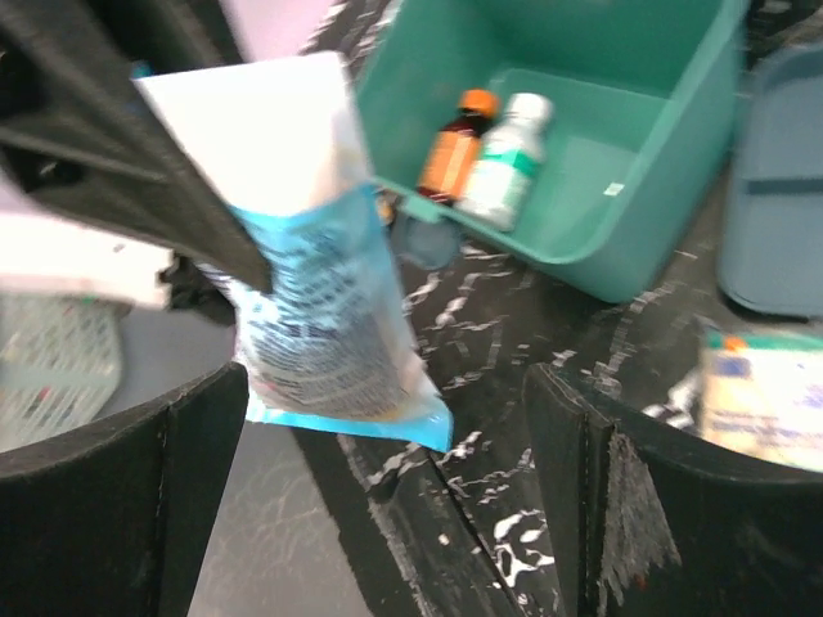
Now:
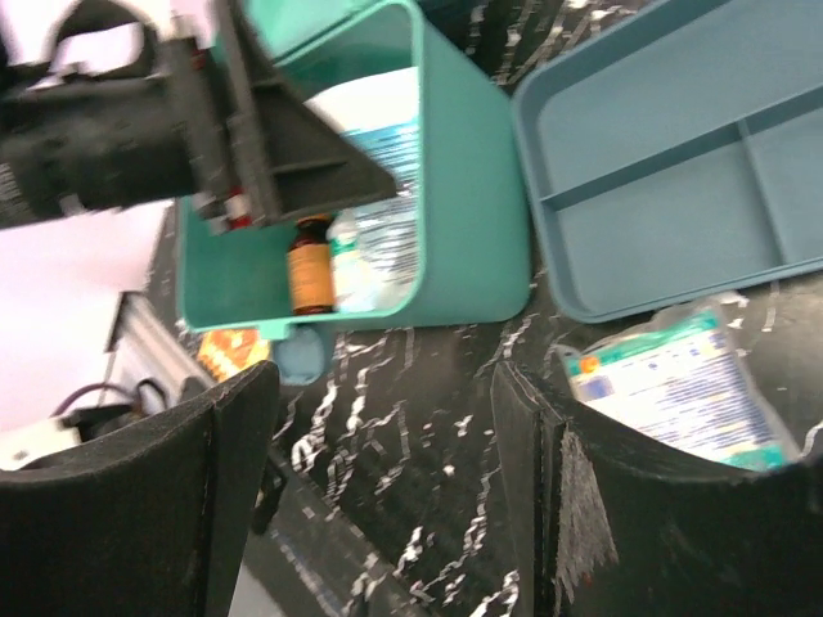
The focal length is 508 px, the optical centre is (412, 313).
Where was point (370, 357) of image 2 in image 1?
[486, 265]
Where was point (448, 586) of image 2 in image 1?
[488, 490]
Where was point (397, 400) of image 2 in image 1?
[500, 313]
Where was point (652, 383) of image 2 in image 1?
[794, 382]
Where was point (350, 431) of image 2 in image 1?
[438, 325]
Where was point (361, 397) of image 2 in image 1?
[462, 299]
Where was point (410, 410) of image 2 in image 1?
[510, 326]
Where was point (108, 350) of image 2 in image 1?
hidden
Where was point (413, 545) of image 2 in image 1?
[465, 445]
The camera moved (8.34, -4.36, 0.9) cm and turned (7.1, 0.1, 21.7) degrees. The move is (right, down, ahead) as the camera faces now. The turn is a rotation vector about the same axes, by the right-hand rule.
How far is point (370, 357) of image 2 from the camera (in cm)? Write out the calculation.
In image 1: (486, 265)
Lens distortion: small
Without the rotation = (486, 265) rotated by (-7.1, -0.1, -21.7) degrees = (473, 303)
Shift in x = 473 - 370 = 103 px
Pixels from centre = 473 - 412 = 61 px
Depth = (focal length * move right - pixels from centre * move ahead) / shift = (508 * 8.34 - 61 * 0.9) / 103 = (4236.72 - 54.9) / 103 = 4181.82 / 103 = 40.6 cm
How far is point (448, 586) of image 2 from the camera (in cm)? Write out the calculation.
In image 1: (488, 490)
Lens distortion: small
Without the rotation = (488, 490) rotated by (-7.1, -0.1, -21.7) degrees = (566, 519)
Shift in x = 566 - 448 = 118 px
Pixels from centre = 566 - 412 = 154 px
Depth = (focal length * move right - pixels from centre * move ahead) / shift = (508 * 8.34 - 154 * 0.9) / 118 = (4236.72 - 138.6) / 118 = 4098.12 / 118 = 34.7 cm
